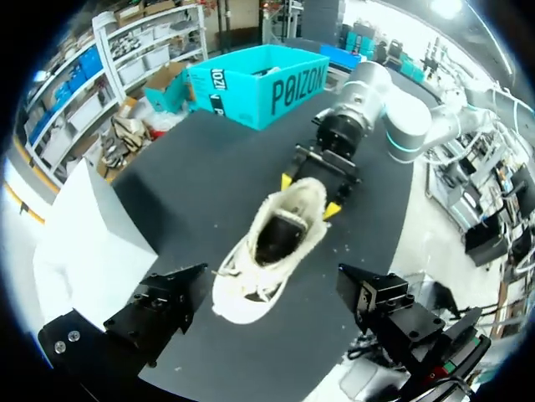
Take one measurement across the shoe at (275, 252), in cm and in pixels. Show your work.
Physical span: about 7.3 cm
Endpoints: (247, 232), (295, 267)
Span in pixels = sqrt((295 - 247)^2 + (267 - 232)^2) = 59 px
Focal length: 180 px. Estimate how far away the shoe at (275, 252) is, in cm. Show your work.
Distance = focal length * physical span / span in pixels = 180 * 7.3 / 59 = 22.3 cm
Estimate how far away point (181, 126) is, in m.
0.439
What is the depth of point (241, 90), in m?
0.345
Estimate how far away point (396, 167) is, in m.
0.415
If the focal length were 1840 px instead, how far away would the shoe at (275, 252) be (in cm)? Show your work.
Distance = focal length * physical span / span in pixels = 1840 * 7.3 / 59 = 227.7 cm
